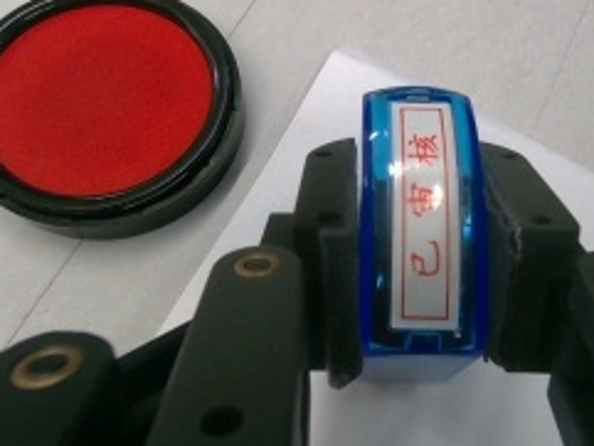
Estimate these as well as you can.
Check the length of the red-lettered white label. In centimeters, please. Number only.
4

The red-lettered white label width, in centimeters? Number only.
1

Tell me how far into the scene the blue translucent plastic stamp sits, measured from the camera. In centimeters, please. Number only.
9

